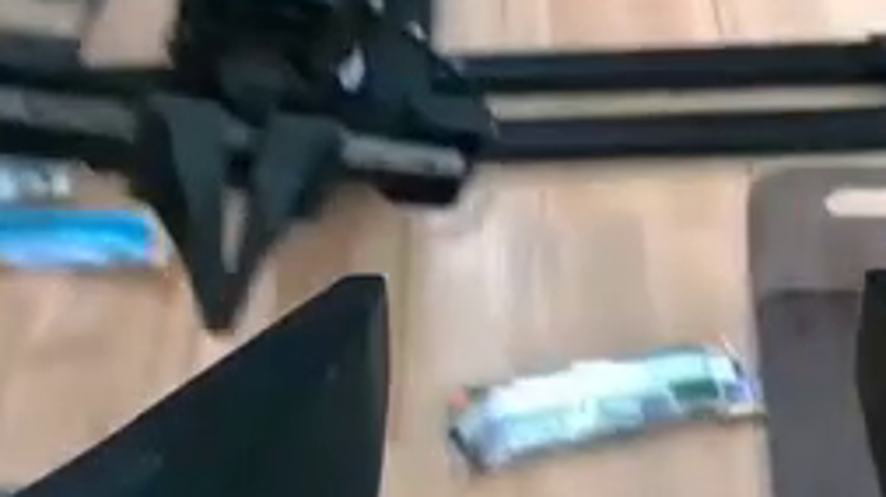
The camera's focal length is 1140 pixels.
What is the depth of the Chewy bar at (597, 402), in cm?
53.1
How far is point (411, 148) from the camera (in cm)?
45.3
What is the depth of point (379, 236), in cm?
61.4
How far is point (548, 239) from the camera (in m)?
0.609
